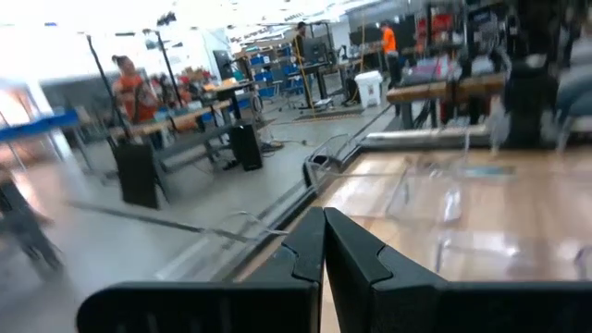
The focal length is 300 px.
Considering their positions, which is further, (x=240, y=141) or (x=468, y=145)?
(x=240, y=141)

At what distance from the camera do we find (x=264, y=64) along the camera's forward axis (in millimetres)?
5421

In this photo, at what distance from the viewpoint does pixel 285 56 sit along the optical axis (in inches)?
214.49

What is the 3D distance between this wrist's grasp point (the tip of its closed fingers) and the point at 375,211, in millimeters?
426

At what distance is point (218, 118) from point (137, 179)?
1.484 m

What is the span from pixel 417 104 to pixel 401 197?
1587mm

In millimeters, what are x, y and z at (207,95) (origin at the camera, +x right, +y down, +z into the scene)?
(-1265, -1027, 4194)

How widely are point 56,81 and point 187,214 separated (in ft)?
9.642

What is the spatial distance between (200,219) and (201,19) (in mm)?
3548

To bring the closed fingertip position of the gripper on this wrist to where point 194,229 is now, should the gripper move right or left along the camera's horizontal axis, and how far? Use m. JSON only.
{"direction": "left", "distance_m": 0.921}

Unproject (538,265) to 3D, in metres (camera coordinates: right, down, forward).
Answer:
(0.271, 0.108, 0.333)

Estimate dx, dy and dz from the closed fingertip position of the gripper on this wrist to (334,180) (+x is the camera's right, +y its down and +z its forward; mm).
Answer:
(57, 3, 442)

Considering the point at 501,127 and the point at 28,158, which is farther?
the point at 28,158

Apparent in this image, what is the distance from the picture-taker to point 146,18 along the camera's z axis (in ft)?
14.244

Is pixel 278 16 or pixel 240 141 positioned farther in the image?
pixel 278 16

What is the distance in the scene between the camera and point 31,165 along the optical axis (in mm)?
4783

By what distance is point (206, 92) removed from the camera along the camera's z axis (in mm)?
4183

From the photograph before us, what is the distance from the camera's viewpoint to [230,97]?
14.233 feet

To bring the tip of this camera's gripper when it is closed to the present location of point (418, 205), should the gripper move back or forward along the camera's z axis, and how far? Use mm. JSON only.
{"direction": "forward", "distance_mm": 392}

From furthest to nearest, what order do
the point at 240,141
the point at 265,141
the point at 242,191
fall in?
the point at 265,141 → the point at 240,141 → the point at 242,191

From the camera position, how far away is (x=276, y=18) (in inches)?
203.21

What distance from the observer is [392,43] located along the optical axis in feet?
16.102

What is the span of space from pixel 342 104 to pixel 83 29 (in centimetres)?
413.4

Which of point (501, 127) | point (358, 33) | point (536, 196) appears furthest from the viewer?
point (358, 33)

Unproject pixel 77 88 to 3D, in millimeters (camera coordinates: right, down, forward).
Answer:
(-3108, -1135, 4173)

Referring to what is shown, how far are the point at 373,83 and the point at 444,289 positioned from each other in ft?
18.020

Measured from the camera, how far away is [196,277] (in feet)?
1.177
